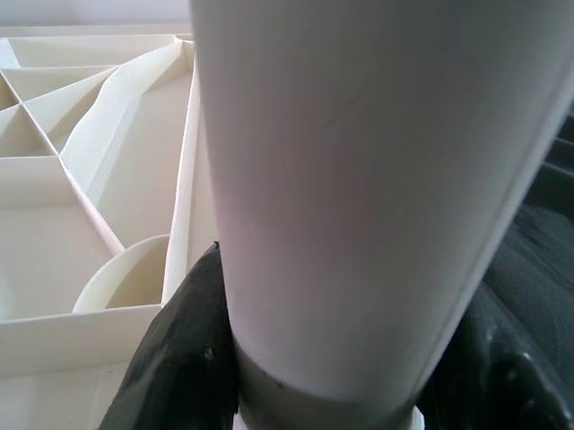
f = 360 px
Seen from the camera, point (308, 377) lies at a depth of 6 centimetres.
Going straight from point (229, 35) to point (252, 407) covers 6 centimetres.
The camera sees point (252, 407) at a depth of 7 centimetres.
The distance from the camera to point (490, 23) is 4 centimetres.
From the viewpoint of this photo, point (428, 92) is 4 centimetres away.
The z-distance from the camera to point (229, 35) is 5 centimetres.
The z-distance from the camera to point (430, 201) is 5 centimetres.
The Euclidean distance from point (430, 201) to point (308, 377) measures 3 centimetres.
